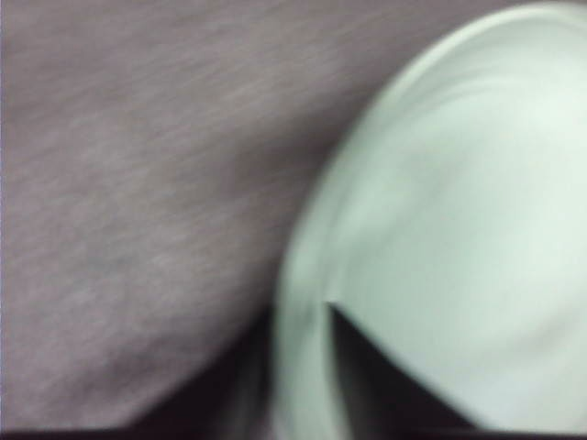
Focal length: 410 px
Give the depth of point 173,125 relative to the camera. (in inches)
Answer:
~5.1in
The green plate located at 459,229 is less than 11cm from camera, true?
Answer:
nope
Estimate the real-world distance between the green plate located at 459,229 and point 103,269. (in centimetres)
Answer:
~13.2cm
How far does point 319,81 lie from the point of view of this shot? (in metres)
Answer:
~0.141m
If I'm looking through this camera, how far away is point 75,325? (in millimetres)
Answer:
~128mm
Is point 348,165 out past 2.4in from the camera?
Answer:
yep
